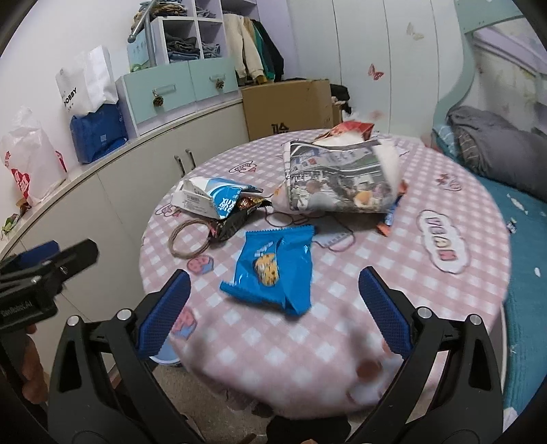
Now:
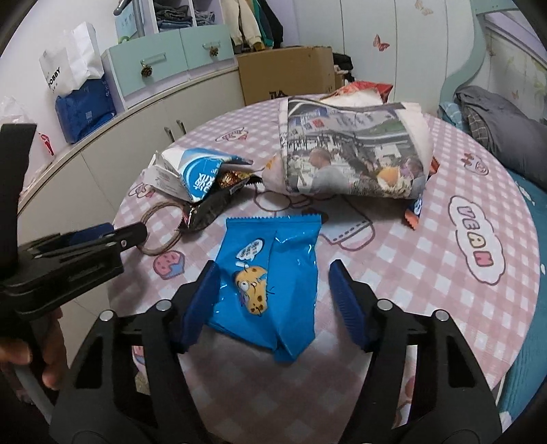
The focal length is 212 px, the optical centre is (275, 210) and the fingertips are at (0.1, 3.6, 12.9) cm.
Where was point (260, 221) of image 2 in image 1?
[271, 233]
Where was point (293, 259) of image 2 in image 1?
[296, 254]
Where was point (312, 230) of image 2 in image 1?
[307, 235]
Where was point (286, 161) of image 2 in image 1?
[289, 189]
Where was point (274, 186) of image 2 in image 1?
[281, 208]
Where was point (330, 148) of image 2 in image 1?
[320, 179]
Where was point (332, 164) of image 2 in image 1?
[321, 190]
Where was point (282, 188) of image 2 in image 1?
[287, 209]
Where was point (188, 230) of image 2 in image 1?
[215, 239]
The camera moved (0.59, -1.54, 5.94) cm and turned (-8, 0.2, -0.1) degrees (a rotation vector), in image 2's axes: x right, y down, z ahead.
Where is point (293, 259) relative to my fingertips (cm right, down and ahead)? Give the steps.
Same point in image 1: (296, 254)
Lens distortion: small
Without the rotation = (296, 254) rotated by (8, -0.2, 0.1) degrees = (295, 224)
Shift in y = 224 − 259 = -35 px
Pixels from centre = 224 − 210 = 14 px
Depth = (focal length × move down − pixels from centre × move ahead) ÷ shift = (212 × (-1.54) − 14 × 5.94) ÷ (-35) = (-326.48 − 83.16) ÷ (-35) = -409.64 ÷ (-35) = 11.7 cm
Right of the camera = (x − centre x) × depth ÷ focal length = (293 − 275) × 11.7 ÷ 212 = 1.0 cm
Down from the camera = (y − centre y) × depth ÷ focal length = (259 − 210) × 11.7 ÷ 212 = 2.7 cm
Offset = (right, down, depth) − fingertips = (1.0, 2.7, 11.7) − (0.1, 3.6, 12.9) = (0.9, -0.9, -1.2) cm
Is that point where the fingertips would close? maybe
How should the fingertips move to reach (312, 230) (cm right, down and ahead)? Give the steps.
Same point in image 1: (307, 235)
Lens distortion: small
Without the rotation = (307, 235) rotated by (8, -0.2, 0.1) degrees = (306, 205)
Shift in y = 205 − 230 = -25 px
Pixels from centre = 205 − 210 = -5 px
Depth = (focal length × move down − pixels from centre × move ahead) ÷ shift = (212 × (-1.54) − (-5) × 5.94) ÷ (-25) = (-326.48 − (-29.7)) ÷ (-25) = -296.78 ÷ (-25) = 11.9 cm
Right of the camera = (x − centre x) × depth ÷ focal length = (312 − 275) × 11.9 ÷ 212 = 2.1 cm
Down from the camera = (y − centre y) × depth ÷ focal length = (230 − 210) × 11.9 ÷ 212 = 1.1 cm
Offset = (right, down, depth) − fingertips = (2.1, 1.1, 11.9) − (0.1, 3.6, 12.9) = (2.0, -2.5, -1.0) cm
Is that point where the fingertips would close? no
